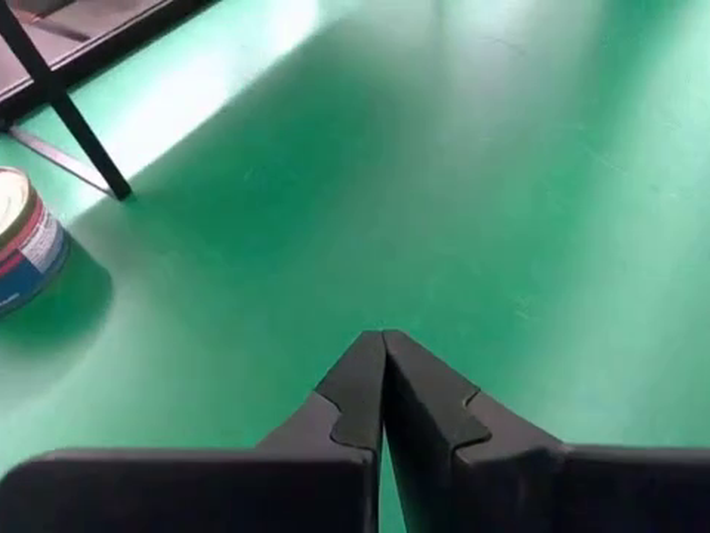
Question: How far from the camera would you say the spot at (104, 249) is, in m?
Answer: Around 0.291 m.

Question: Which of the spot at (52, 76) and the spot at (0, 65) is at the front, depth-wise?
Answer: The spot at (52, 76) is nearer.

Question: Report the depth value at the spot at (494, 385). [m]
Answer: That's 0.196 m.

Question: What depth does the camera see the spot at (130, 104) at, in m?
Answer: The spot at (130, 104) sits about 0.404 m away.

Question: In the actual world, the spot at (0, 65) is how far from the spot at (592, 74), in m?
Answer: It comes to 0.507 m.

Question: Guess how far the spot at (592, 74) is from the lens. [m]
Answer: Around 0.317 m.

